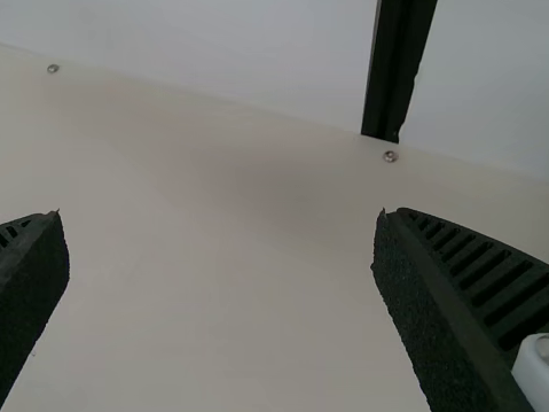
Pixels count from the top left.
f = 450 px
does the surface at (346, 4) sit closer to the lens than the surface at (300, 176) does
yes
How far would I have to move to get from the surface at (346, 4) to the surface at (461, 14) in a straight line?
around 86 mm
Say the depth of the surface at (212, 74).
around 488 mm
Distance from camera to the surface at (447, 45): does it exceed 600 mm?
no
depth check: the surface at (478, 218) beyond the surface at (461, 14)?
yes
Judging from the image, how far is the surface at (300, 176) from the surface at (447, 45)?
around 178 mm
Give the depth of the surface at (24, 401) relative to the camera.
around 364 mm
